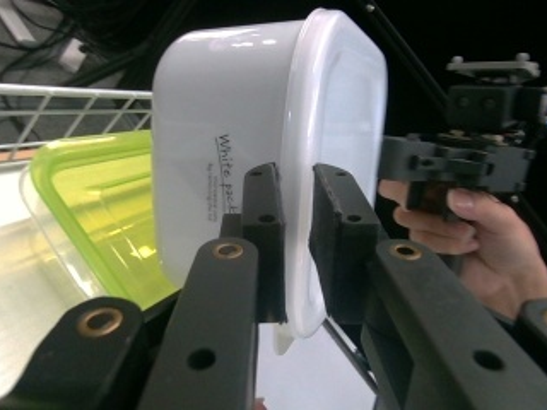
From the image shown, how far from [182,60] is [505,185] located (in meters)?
0.210

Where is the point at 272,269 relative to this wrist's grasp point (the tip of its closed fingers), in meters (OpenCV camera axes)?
(-0.009, 0.013, -0.026)

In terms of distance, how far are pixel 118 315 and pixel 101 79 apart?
1590 mm

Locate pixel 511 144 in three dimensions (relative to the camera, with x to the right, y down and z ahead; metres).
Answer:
(0.168, -0.043, 0.261)

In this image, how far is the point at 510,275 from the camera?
293 millimetres

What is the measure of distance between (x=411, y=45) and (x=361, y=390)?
0.903m

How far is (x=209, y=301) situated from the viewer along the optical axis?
6.1 cm

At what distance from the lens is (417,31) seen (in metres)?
1.032

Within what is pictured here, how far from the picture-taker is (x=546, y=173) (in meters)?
1.047

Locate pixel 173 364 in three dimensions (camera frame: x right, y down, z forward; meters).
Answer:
(-0.013, 0.021, 0.049)

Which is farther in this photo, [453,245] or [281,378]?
[281,378]

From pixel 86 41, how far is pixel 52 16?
0.281 m

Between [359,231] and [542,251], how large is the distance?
1.271 meters

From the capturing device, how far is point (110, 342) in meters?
0.053

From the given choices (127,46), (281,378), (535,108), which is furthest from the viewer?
(127,46)

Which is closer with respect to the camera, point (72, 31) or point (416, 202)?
point (416, 202)

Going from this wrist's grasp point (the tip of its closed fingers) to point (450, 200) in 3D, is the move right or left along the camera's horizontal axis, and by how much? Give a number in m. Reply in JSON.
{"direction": "right", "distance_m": 0.106}

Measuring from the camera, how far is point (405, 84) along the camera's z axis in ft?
3.371

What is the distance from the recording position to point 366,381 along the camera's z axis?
2.179 ft

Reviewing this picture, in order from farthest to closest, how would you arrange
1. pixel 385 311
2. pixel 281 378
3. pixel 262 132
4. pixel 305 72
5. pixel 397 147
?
pixel 281 378, pixel 397 147, pixel 262 132, pixel 305 72, pixel 385 311

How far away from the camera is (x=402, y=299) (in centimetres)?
6.2

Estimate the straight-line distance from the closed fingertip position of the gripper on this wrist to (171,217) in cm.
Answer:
6.7

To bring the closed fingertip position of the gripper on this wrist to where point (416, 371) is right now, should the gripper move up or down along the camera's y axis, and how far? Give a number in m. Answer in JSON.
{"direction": "down", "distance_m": 0.023}

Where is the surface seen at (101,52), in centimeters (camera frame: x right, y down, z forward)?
(-69.7, -62.1, 149.1)

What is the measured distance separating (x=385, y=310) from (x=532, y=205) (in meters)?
1.241

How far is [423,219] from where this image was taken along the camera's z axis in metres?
0.278

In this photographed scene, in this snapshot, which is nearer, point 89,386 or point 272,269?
point 89,386
